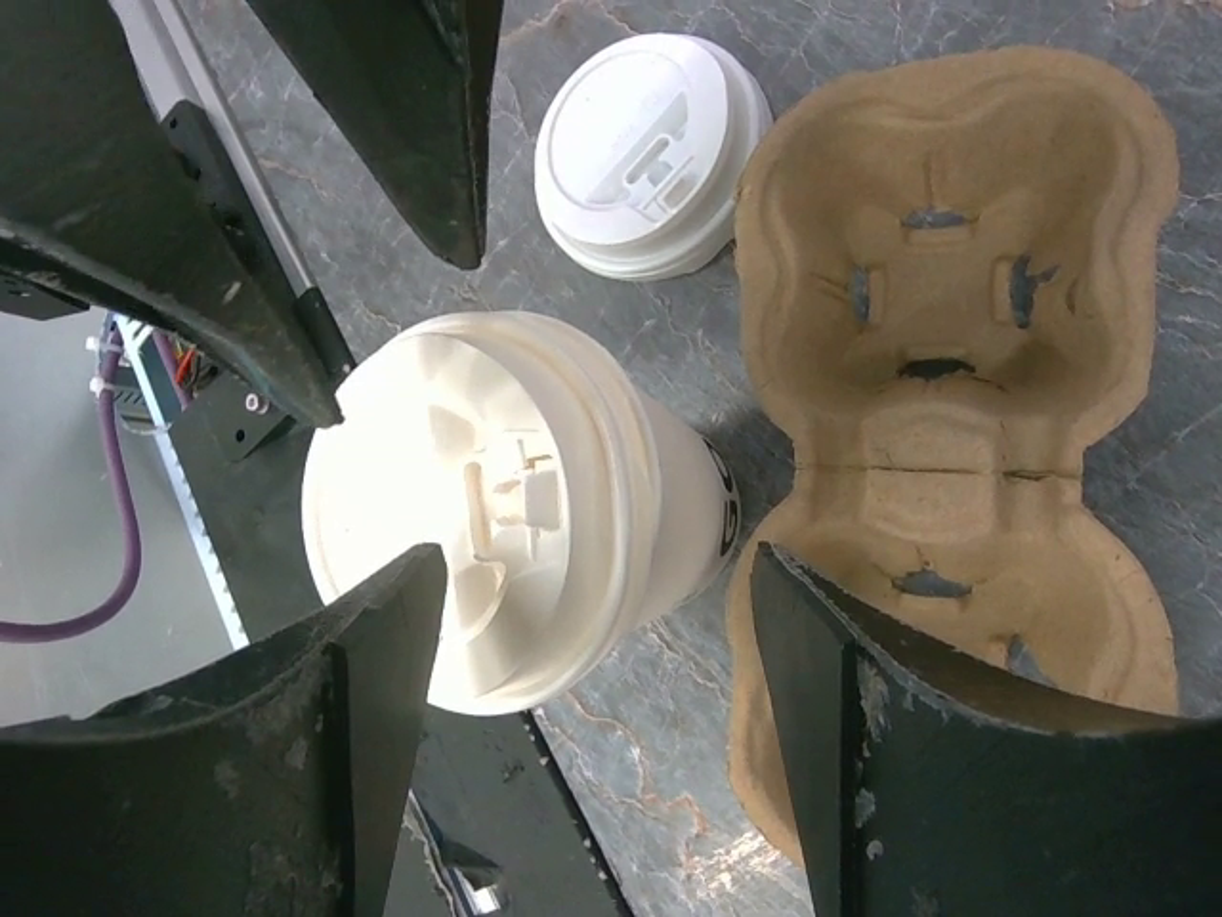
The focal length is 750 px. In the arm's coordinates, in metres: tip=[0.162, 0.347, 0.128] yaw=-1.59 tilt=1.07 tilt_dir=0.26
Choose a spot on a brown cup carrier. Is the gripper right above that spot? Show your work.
Brown cup carrier: pixel (951, 214)
Going straight down, the gripper lands at: (598, 564)
Offset right in the picture: about 0.070 m
Offset up in the picture: about 0.103 m
Picture right, in the arm's axes = (cos(yaw), sin(yaw)) = (cos(-1.59), sin(-1.59)) = (-0.019, -1.000)
Picture up, in the arm's axes = (-sin(yaw), cos(yaw)) = (1.000, -0.019)
Move = offset right * picture right + offset up * picture up = 0.070 * (-0.019, -1.000) + 0.103 * (1.000, -0.019) = (0.102, -0.072) m
Target = tip + move = (0.162, 0.347) + (0.102, -0.072) = (0.264, 0.275) m
Distance to move = sqrt(0.102^2 + (-0.072)^2) = 0.125 m
Lined up (within 0.02 m)? 0.125 >= 0.02, so no
